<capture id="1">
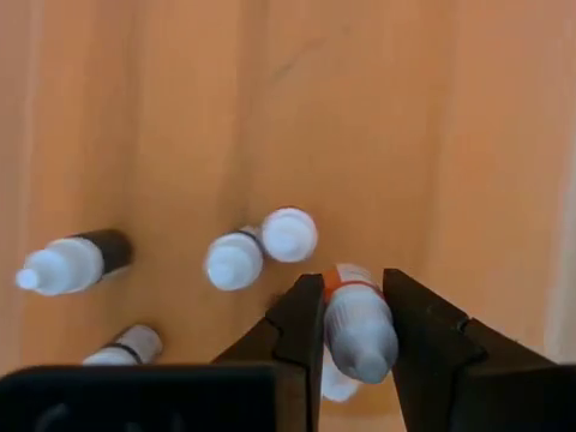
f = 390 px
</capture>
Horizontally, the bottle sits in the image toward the left.
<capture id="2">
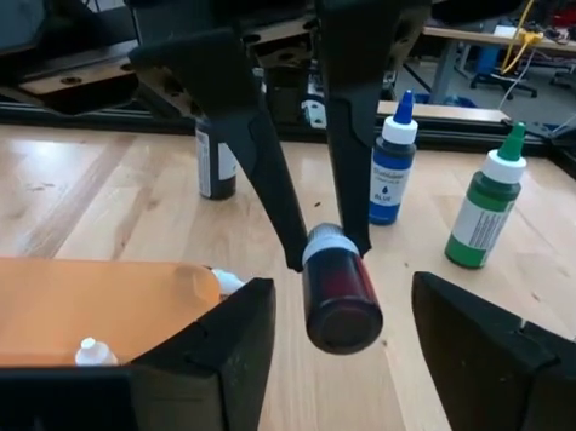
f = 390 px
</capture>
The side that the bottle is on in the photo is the right.
